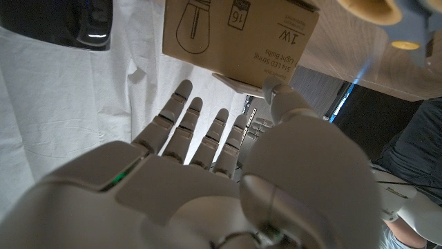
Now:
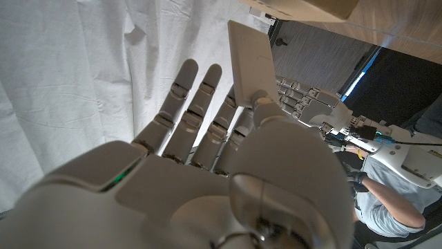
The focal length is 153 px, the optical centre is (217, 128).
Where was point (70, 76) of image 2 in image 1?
[77, 111]
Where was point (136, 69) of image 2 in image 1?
[136, 103]
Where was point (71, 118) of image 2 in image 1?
[73, 149]
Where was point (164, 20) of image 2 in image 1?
[162, 62]
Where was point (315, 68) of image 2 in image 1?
[302, 93]
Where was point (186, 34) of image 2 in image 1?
[181, 71]
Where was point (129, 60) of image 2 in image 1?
[130, 96]
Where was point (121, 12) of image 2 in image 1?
[126, 58]
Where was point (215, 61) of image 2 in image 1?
[208, 93]
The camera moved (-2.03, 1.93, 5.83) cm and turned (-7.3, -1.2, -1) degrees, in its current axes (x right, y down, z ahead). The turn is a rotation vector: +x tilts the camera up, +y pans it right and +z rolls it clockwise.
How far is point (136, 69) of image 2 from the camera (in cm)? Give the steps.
Same point in image 1: (136, 103)
Lens distortion: small, but non-square pixels can throw off triangulation
Depth ~ 56.7 cm
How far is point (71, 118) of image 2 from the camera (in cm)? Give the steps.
Same point in image 1: (73, 149)
Lens distortion: small
Corrected for the turn = (73, 149) rotated by (7.3, 1.2, 1) degrees = (80, 127)
Shift in x = 80 - 71 = 9 px, too small to triangulate
Depth ~ 53.4 cm
